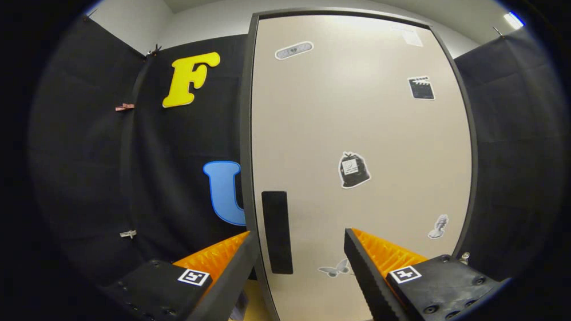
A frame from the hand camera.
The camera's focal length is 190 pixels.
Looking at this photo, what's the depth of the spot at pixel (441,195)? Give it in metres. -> Roughly 0.214 metres
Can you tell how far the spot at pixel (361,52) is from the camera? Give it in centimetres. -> Roughly 23.3 centimetres
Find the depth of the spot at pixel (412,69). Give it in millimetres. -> Roughly 219 millimetres
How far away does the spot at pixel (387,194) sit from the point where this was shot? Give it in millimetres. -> Roughly 229 millimetres
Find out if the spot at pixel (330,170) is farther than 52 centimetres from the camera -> No
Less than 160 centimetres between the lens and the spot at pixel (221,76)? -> Yes
